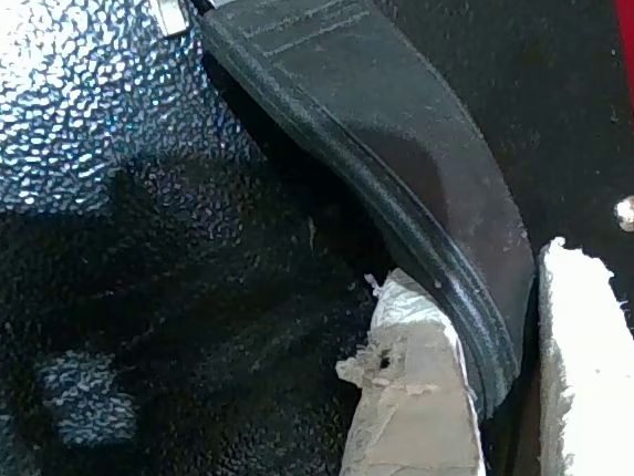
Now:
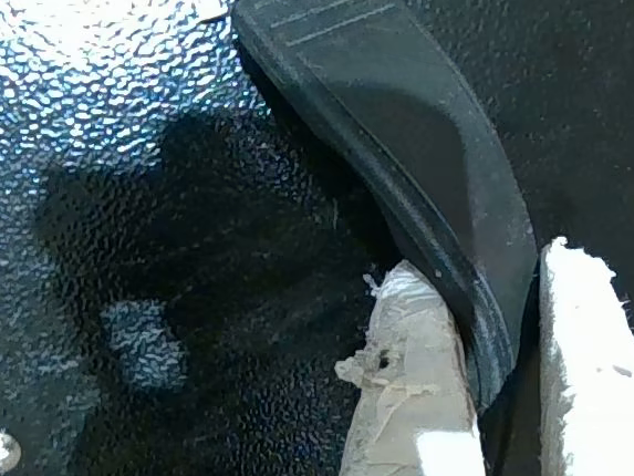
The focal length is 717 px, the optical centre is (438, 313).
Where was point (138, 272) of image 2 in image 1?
moved
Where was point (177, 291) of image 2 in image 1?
moved
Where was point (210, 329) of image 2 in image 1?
moved
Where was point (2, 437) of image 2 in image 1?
moved
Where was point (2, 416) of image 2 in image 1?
moved
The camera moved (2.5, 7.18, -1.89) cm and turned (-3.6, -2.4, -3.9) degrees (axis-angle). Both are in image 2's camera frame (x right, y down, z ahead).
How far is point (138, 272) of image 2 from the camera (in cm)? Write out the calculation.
Match in image 1: it moved, so can't triangulate
Estimated depth ≈ 12.1 cm
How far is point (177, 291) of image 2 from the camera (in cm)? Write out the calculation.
Match in image 1: it moved, so can't triangulate
Estimated depth ≈ 12.5 cm
